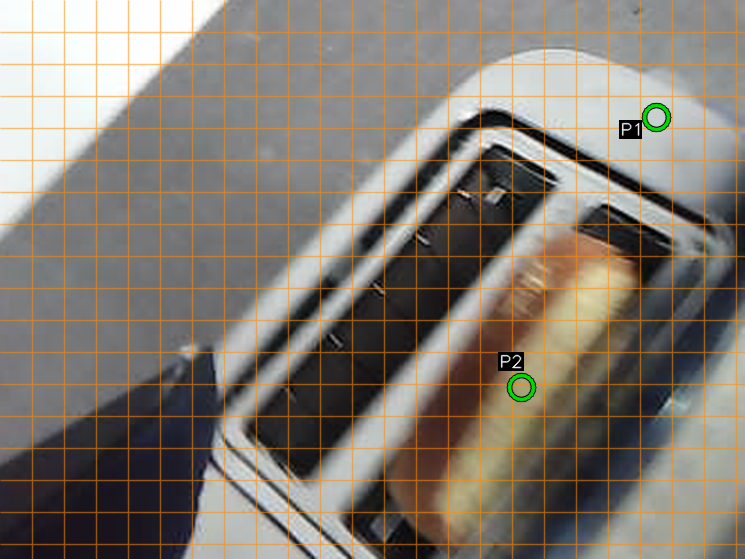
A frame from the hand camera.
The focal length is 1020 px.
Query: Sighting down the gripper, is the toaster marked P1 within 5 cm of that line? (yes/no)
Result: no
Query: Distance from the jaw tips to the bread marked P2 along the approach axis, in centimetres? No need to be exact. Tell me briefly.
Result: Roughly 15 cm.
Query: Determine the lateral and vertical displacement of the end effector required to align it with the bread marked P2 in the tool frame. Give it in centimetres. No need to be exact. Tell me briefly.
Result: Just 1 cm right and 10 cm down.
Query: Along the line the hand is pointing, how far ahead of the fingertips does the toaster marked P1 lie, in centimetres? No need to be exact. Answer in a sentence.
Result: It's 25 cm.
